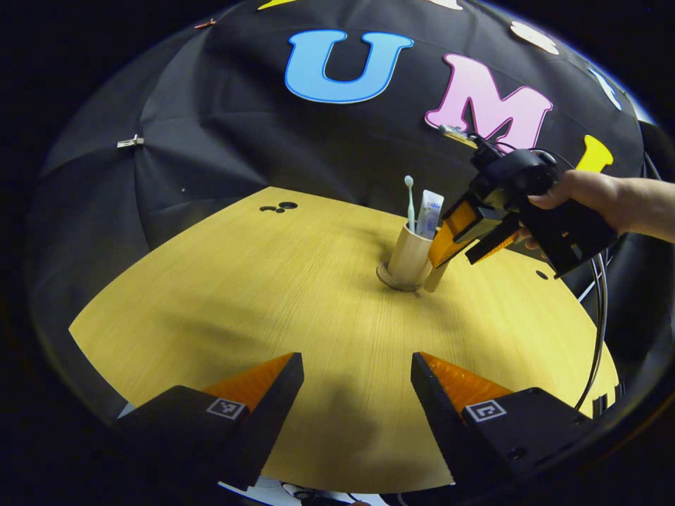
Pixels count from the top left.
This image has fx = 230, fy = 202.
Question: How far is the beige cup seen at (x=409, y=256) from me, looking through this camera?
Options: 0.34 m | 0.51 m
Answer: 0.34 m

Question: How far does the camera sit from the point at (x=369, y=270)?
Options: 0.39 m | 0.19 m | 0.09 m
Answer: 0.39 m

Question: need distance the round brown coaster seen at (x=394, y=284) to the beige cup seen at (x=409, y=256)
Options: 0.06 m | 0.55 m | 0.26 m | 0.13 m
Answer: 0.06 m

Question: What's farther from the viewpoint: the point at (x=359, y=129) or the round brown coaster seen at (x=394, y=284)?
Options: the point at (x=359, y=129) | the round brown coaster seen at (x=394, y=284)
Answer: the point at (x=359, y=129)

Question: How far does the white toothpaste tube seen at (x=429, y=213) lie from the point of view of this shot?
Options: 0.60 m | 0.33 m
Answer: 0.33 m

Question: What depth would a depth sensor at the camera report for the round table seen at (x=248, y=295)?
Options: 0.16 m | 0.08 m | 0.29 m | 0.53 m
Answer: 0.29 m

